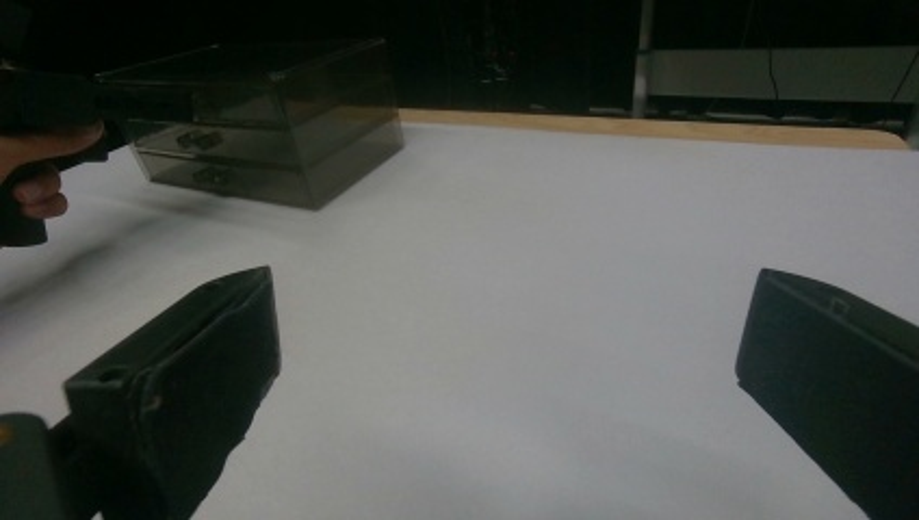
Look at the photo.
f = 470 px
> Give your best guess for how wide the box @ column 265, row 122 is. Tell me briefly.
Width-wise, the box @ column 265, row 122 comes in at 10.1 in.
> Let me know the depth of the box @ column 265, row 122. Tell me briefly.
The camera is separated from the box @ column 265, row 122 by 13.6 in.
